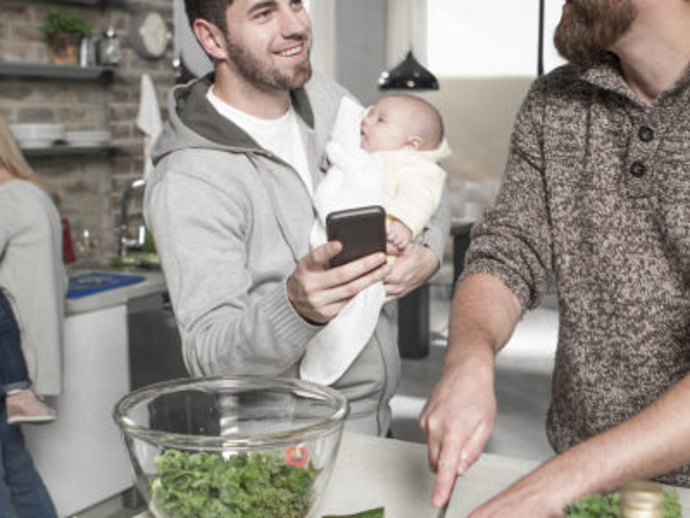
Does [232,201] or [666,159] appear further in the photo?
[232,201]

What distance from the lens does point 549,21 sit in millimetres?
7362

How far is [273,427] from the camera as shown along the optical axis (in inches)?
59.3

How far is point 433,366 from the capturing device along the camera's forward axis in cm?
594

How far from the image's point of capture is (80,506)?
3754 millimetres

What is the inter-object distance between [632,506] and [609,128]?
1004 mm

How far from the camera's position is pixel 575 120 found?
1684mm

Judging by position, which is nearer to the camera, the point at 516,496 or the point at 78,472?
the point at 516,496

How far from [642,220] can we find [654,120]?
0.53 feet

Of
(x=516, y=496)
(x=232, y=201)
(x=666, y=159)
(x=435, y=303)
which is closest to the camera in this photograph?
(x=516, y=496)

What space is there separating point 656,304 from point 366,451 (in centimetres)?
55

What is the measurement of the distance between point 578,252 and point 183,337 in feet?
2.40

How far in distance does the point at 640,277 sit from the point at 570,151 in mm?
260

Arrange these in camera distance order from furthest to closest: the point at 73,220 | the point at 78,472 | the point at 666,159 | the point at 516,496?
the point at 73,220
the point at 78,472
the point at 666,159
the point at 516,496

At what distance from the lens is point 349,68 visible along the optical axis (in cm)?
768

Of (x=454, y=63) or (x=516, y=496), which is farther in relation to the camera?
(x=454, y=63)

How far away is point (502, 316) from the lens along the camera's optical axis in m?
1.63

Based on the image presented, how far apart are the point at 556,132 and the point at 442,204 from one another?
0.63 meters

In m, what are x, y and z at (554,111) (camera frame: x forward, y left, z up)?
(1.71, -0.37, 0.26)

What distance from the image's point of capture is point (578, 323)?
165 centimetres

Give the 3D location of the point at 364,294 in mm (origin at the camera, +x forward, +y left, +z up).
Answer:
(1889, -39, -70)

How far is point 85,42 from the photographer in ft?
14.7

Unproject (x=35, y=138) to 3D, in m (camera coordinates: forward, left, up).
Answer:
(4.15, 1.32, 0.51)
